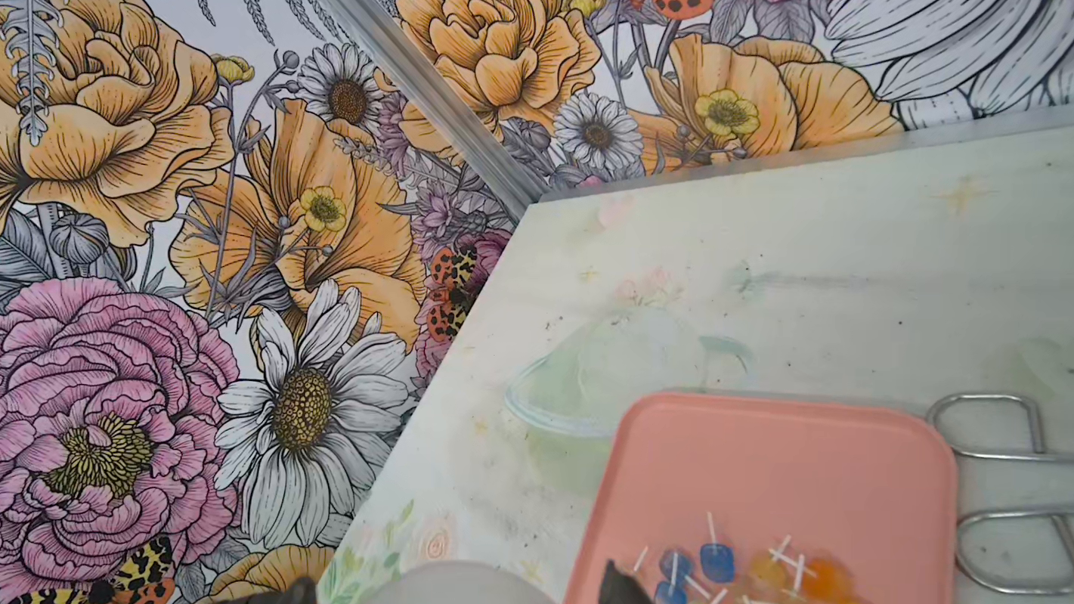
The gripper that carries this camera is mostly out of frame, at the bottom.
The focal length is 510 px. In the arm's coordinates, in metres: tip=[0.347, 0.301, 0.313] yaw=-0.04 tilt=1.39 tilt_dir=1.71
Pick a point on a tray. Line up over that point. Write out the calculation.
Tray: at (775, 461)
Where the gripper would land: (469, 597)
Error right in the image ≈ 0.012 m
Error up in the image ≈ 0.169 m
Image right, in the arm's axes = (cos(yaw), sin(yaw)) = (cos(-0.04), sin(-0.04)) = (0.999, -0.040)
Image up, in the arm's axes = (-sin(yaw), cos(yaw)) = (0.040, 0.999)
Move = error right × image right + error up × image up = 0.012 × (0.999, -0.040) + 0.169 × (0.040, 0.999) = (0.019, 0.168) m
New position = tip + move = (0.347, 0.301) + (0.019, 0.168) = (0.366, 0.469) m
Distance to move = √(0.019² + 0.168²) = 0.169 m
Already lined up (within 0.02 m)? 0.169 ≥ 0.02, so no
